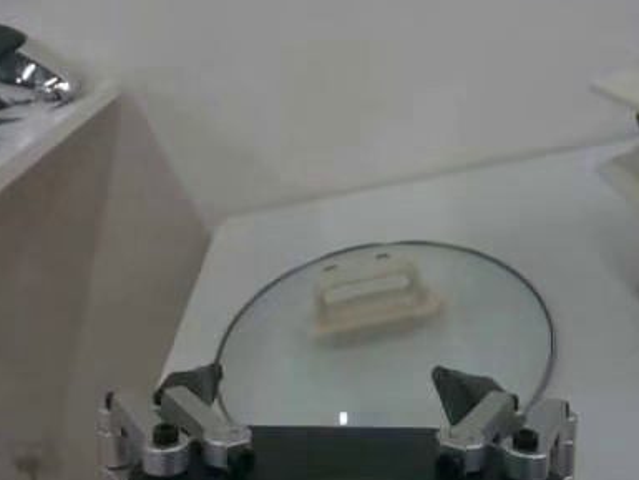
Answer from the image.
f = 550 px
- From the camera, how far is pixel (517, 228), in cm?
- Approximately 56.0 centimeters
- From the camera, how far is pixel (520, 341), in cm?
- Approximately 42.8 centimeters
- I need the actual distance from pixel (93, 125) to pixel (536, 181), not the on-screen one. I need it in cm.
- Approximately 55.0 centimeters
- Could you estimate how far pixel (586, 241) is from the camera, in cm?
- Approximately 51.5 centimeters
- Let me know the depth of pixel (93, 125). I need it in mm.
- Approximately 695 millimeters
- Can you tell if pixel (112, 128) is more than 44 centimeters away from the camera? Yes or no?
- Yes
